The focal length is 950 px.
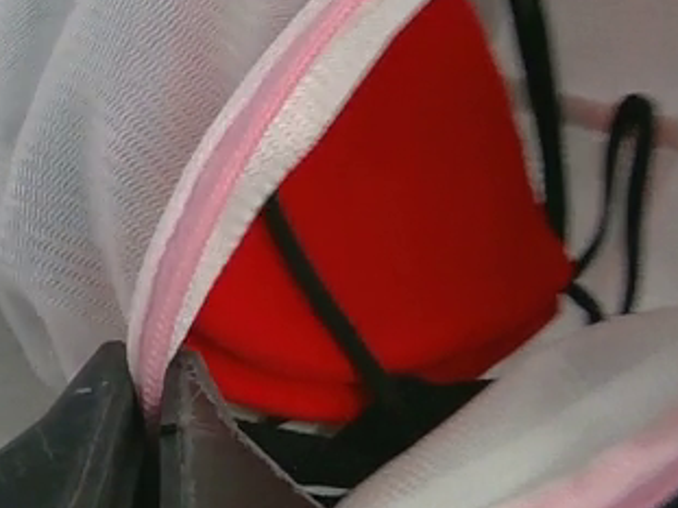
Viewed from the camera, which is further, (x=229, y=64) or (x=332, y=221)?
(x=332, y=221)

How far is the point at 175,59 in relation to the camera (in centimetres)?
14.0

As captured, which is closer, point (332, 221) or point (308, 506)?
point (308, 506)

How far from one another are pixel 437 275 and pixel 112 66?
87mm

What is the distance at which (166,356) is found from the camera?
0.123m

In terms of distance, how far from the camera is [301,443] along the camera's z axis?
0.188 metres

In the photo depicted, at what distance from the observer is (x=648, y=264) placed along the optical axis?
0.222 m

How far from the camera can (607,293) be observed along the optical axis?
224 mm

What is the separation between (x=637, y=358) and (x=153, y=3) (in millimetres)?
129

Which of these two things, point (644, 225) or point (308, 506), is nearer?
point (308, 506)

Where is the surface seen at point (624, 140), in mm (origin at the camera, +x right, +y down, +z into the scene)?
(60, -24, 215)

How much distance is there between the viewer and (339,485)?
19.1 cm

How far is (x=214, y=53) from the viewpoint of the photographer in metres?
0.139

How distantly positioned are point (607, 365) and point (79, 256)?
119mm

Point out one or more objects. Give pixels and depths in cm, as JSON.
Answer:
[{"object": "laundry bag", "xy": [118, 7], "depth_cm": 14.5}]

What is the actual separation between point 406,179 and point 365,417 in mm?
49

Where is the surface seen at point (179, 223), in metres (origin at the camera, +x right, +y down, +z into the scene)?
(-0.021, -0.004, 0.122)

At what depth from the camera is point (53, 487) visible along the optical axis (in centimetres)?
8.5
